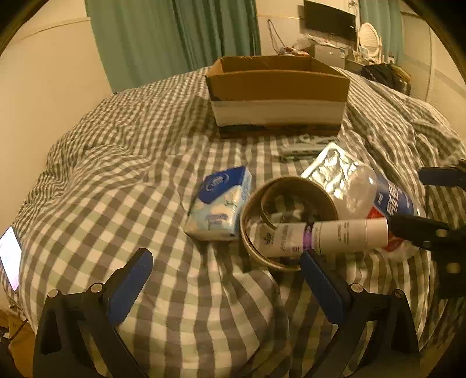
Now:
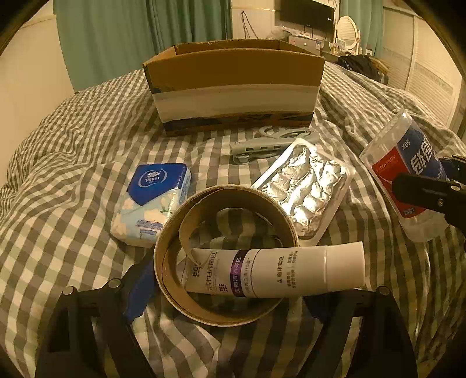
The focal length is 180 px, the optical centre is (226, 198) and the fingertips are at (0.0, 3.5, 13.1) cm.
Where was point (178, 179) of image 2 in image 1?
[239, 179]
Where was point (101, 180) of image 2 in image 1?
[171, 168]
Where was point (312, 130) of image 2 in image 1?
[340, 139]
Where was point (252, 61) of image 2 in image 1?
[294, 81]
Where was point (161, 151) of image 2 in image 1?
[219, 150]
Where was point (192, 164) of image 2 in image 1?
[248, 161]
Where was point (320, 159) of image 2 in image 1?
[347, 161]
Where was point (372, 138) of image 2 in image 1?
[389, 146]
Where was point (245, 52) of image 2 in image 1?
[289, 74]
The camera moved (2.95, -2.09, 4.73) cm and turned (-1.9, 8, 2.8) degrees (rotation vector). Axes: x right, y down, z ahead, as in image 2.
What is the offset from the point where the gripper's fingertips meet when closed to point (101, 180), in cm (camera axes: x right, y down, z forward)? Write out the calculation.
In image 1: (171, 168)
Lens distortion: too large to triangulate
Depth by eye ≈ 14.7 cm
Right of the camera ≈ -12.5 cm
Down from the camera ≈ -1.8 cm
From the fingertips = (right, down, depth) - fingertips = (-12.5, -1.8, 14.7) - (0.0, 3.5, 13.1) = (-12.5, -5.3, 1.6) cm
Is that point where the fingertips would close? no
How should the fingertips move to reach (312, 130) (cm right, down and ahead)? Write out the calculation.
In image 1: (340, 139)
Lens distortion: too large to triangulate
Depth by eye ≈ 20.3 cm
Right of the camera ≈ 11.4 cm
Down from the camera ≈ -9.0 cm
From the fingertips = (right, down, depth) - fingertips = (11.4, -9.0, 20.3) - (0.0, 3.5, 13.1) = (11.4, -12.5, 7.2) cm
Is that point where the fingertips would close? no
